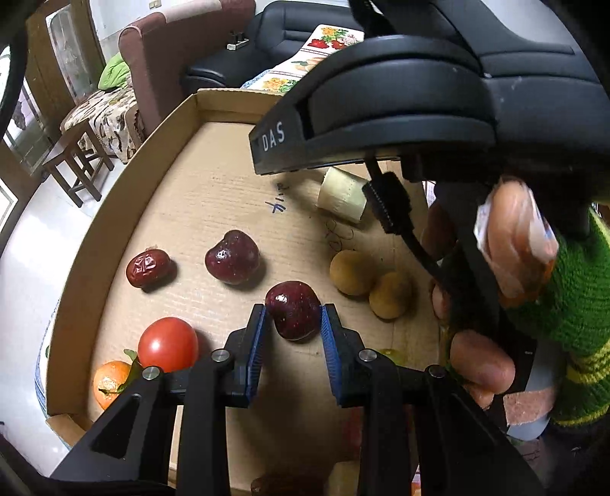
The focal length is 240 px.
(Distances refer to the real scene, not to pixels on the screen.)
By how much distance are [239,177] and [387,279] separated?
13.0cm

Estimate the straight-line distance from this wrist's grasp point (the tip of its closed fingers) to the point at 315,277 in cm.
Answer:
2.5

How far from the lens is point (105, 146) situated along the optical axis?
117.3cm

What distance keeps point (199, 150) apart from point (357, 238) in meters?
0.157

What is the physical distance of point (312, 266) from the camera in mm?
145

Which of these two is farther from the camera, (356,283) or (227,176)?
(227,176)

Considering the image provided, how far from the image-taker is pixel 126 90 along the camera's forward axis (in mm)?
1129

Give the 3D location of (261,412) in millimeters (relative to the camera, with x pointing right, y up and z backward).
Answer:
(-17, -87, -104)

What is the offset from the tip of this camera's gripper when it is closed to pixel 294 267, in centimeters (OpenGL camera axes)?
(0.1, 2.4, -1.3)

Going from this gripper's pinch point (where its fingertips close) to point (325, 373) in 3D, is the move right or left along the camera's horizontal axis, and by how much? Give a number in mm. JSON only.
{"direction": "right", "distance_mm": 18}

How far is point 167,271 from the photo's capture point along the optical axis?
0.428 ft

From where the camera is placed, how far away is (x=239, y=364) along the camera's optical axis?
0.075 metres

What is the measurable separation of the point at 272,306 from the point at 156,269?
0.072m

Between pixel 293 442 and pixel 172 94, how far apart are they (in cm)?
137.9

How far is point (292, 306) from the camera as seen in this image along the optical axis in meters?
0.110

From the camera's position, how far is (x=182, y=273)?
5.38 inches

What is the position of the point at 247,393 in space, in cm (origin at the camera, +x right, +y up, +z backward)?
(-1.5, -4.6, -6.4)

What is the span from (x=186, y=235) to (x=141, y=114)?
4.339 ft

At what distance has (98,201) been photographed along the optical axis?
114.5cm

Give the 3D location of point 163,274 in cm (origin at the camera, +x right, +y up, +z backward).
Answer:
(-7.9, -1.5, -12.7)

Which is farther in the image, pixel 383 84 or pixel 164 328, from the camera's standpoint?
pixel 164 328

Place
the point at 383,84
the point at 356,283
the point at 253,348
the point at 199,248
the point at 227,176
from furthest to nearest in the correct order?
the point at 227,176, the point at 199,248, the point at 356,283, the point at 253,348, the point at 383,84

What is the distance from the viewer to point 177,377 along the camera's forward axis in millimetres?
67

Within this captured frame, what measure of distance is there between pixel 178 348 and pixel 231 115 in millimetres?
212

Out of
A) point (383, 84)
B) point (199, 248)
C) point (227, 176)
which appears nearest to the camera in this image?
point (383, 84)

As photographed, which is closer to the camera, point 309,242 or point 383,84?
point 383,84

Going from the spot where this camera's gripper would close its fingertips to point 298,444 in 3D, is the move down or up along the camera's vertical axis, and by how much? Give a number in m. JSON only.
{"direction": "down", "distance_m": 0.071}
